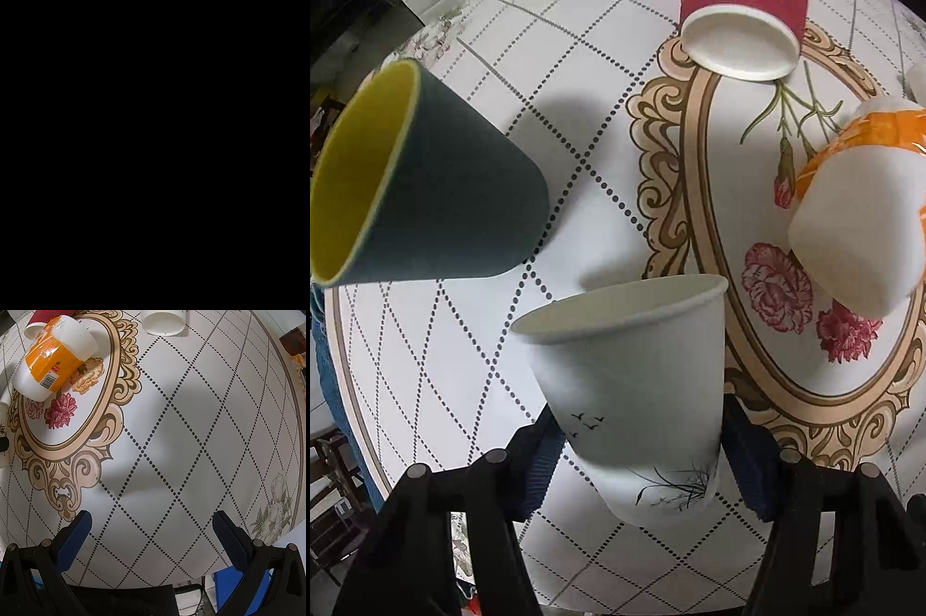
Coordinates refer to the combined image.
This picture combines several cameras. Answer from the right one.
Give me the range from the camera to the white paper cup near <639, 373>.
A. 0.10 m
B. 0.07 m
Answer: B. 0.07 m
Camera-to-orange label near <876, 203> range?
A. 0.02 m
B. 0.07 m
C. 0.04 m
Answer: B. 0.07 m
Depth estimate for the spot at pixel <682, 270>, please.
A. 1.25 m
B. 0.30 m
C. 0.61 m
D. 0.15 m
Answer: D. 0.15 m
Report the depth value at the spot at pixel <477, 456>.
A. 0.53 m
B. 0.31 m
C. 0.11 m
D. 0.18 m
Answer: D. 0.18 m
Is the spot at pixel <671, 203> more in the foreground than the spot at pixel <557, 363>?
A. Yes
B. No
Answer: B. No
